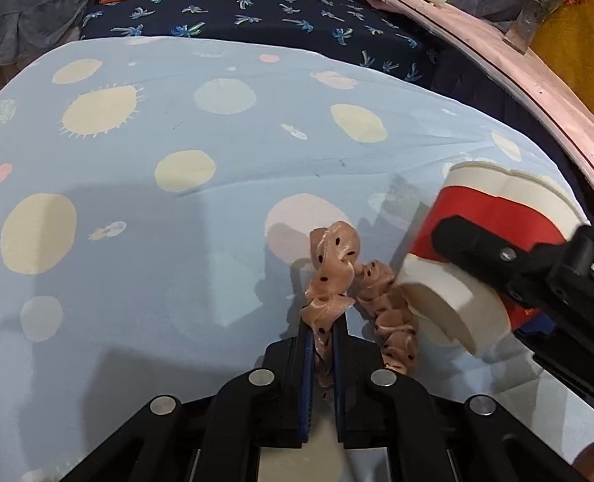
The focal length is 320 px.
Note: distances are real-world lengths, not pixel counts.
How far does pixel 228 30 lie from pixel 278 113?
0.257 m

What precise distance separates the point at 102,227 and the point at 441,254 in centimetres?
15.6

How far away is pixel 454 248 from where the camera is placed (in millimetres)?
110

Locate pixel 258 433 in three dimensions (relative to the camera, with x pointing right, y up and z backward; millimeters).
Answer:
(-10, -44, -65)

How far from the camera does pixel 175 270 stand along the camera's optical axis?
0.448 ft

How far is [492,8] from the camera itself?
783 mm

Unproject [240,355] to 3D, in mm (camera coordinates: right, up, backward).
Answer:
(-23, -46, -123)

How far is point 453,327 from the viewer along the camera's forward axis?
4.42 inches

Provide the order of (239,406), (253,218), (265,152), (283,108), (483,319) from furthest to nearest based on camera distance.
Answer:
(283,108) → (265,152) → (253,218) → (483,319) → (239,406)

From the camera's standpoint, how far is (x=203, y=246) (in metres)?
0.145

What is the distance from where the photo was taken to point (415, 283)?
11.8cm

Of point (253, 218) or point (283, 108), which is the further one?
point (283, 108)

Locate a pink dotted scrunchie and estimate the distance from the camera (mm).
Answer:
(338, 279), 119 mm

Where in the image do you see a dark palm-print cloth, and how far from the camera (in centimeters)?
(270, 18), 41.6 centimeters

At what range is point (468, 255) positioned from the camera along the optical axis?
105mm

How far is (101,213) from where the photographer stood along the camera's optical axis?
0.144 metres

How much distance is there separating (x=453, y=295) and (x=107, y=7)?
59.0 cm

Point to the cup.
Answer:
(461, 208)

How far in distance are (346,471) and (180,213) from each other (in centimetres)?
13.9

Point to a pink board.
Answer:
(531, 65)

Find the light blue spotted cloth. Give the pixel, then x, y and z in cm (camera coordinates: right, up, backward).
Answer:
(139,206), at (-8.1, 1.7, -15.1)

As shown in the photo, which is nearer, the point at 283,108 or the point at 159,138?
the point at 159,138
